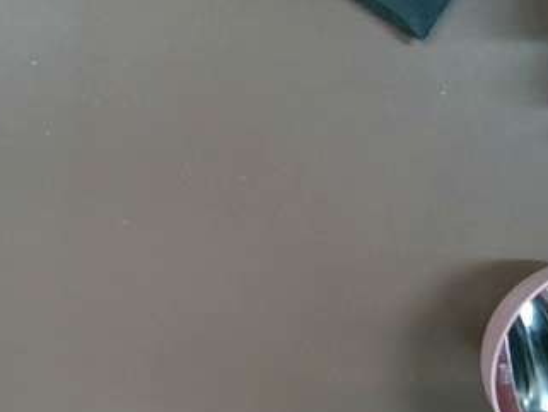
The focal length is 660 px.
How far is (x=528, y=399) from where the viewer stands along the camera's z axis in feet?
2.012

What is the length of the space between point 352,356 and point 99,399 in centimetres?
25.7

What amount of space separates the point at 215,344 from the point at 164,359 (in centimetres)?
5.3

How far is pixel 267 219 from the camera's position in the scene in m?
0.632

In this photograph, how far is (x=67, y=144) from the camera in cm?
60.2

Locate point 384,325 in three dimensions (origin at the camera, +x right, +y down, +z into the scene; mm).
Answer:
(108, 119, 658)

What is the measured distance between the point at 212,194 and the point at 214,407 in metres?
0.215

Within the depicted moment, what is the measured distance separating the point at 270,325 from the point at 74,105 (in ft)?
0.916

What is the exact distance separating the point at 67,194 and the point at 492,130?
39.9 cm

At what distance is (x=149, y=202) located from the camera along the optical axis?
2.025ft

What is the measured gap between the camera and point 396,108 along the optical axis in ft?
2.077

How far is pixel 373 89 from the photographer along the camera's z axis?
0.628 m

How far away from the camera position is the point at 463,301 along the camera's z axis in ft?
2.178

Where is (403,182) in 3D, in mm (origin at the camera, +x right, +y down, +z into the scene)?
(119, -21, 642)

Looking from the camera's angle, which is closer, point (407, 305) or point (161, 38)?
point (161, 38)

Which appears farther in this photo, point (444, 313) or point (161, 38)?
point (444, 313)

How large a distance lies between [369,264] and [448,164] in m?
0.116

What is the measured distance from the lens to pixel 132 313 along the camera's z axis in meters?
0.628

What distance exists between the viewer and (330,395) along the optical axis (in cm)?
66.2

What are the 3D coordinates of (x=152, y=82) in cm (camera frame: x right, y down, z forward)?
(-11.1, -11.0, 60.5)

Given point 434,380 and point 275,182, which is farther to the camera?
point 434,380
